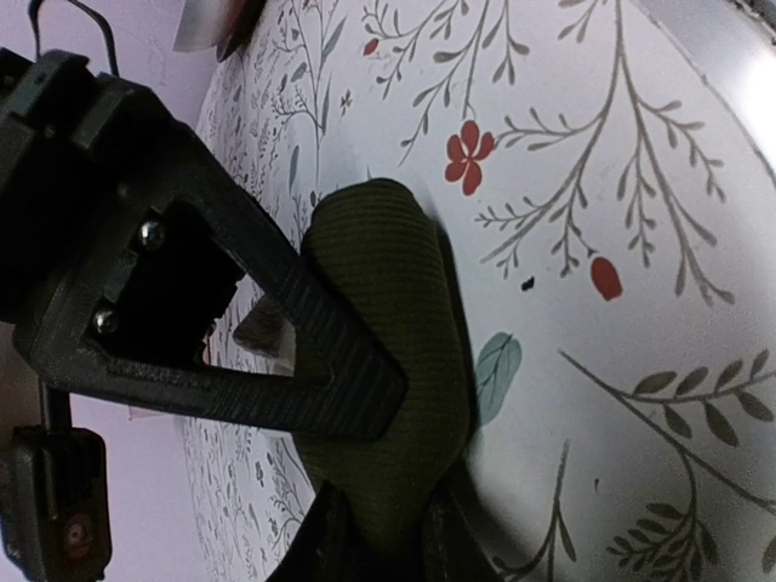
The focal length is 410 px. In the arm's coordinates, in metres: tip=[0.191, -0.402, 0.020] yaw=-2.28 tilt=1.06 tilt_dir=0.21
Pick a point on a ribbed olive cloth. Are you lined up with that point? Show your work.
Ribbed olive cloth: pixel (370, 241)
Spot straight below the gripper: (438, 479)
Offset right in the picture ≈ 0.006 m, after correcting for the viewing angle (in raw pixels, the point is left of the landing spot)
Offset up in the picture ≈ 0.061 m
Picture right, in the arm's axes = (cos(yaw), sin(yaw)) = (cos(-2.28), sin(-2.28)) = (-0.651, -0.759)
Picture up, in the arm's axes = (-sin(yaw), cos(yaw)) = (0.759, -0.651)
Move = offset right · picture right + offset up · picture up = 0.006 · (-0.651, -0.759) + 0.061 · (0.759, -0.651) = (0.042, -0.044) m
Target = tip + move = (0.191, -0.402) + (0.042, -0.044) = (0.233, -0.446) m
Length of the move = √(0.042² + (-0.044)²) = 0.061 m
Lined up (within 0.02 m)? 0.061 ≥ 0.02, so no
